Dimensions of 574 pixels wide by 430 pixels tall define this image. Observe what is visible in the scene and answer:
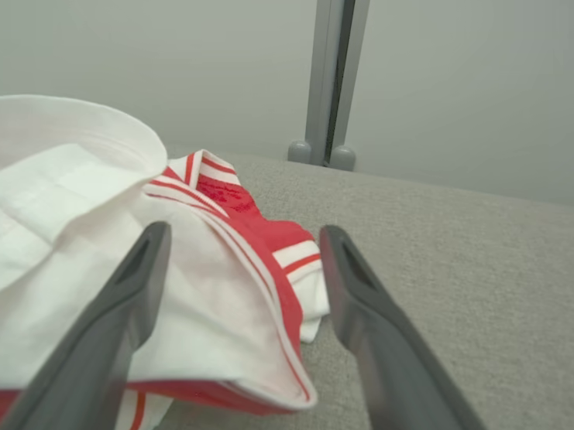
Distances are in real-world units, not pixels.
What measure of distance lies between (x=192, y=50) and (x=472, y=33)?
0.382m

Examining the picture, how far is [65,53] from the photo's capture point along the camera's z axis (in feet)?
2.028

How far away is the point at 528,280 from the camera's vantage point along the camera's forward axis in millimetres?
234

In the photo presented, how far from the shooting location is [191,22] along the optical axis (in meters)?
0.543

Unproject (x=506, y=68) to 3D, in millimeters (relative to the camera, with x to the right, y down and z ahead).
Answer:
(272, -184, 495)

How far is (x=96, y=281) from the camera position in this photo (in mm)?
95

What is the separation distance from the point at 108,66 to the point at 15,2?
0.617 feet

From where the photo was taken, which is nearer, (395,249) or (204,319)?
(204,319)

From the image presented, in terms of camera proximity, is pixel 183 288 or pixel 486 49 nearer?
pixel 183 288

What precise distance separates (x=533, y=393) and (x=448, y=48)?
0.443m

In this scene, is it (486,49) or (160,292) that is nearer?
(160,292)

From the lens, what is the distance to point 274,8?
0.510 metres

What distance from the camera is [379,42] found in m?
0.510

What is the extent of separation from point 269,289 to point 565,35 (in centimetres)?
52.8

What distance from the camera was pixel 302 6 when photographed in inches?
19.74

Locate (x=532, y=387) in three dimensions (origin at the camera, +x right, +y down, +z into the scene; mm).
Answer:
(110, 77, 177)

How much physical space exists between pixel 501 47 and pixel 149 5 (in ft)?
1.578

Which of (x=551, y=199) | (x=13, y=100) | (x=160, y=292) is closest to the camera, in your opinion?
(x=160, y=292)

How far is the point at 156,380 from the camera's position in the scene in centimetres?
9.2

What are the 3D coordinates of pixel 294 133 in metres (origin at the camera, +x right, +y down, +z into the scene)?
(0.011, -0.132, 0.614)

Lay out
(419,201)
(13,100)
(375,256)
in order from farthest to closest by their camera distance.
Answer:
(419,201), (375,256), (13,100)

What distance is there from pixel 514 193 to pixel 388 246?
0.437 metres

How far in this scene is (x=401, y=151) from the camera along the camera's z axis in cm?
59.3
